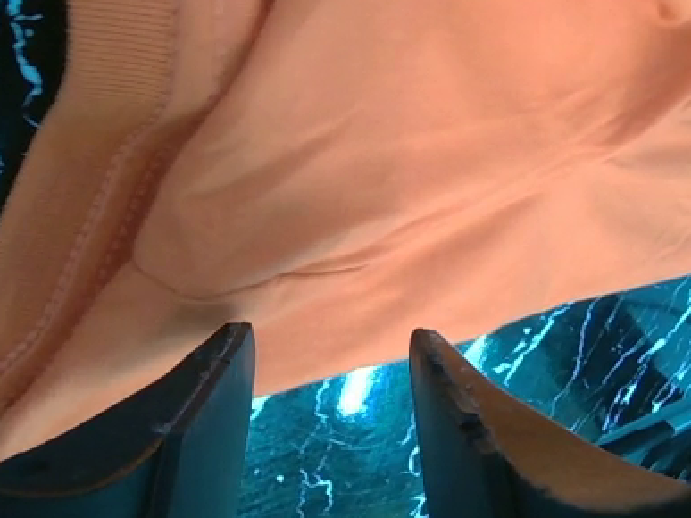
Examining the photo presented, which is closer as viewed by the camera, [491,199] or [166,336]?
[166,336]

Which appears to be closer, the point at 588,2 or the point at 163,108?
the point at 163,108

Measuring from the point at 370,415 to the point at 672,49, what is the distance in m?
0.164

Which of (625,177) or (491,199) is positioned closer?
(491,199)

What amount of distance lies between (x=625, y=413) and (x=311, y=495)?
256mm

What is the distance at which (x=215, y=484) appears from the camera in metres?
0.111

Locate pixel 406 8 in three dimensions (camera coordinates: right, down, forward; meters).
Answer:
(0.013, -0.053, 0.147)

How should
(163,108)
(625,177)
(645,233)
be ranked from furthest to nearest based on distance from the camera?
1. (645,233)
2. (625,177)
3. (163,108)

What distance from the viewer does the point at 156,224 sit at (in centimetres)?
13.8

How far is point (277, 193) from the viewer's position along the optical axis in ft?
0.482

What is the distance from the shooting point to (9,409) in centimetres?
14.9

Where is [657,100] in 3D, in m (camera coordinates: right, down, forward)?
(0.099, -0.050, 0.220)

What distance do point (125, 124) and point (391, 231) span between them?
7.4 centimetres

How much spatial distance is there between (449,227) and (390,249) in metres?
0.024

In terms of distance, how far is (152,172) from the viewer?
13.7 centimetres

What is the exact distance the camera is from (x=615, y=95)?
0.215 metres

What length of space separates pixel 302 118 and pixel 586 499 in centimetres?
10.0

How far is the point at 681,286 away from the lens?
0.370 m

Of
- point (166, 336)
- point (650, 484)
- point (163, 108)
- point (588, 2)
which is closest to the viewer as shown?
point (650, 484)

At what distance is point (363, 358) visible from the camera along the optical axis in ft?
0.701

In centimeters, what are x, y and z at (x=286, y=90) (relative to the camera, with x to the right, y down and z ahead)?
(-1.2, -3.3, 13.6)

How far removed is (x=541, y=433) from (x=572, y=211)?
0.168 meters

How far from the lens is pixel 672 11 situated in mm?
202
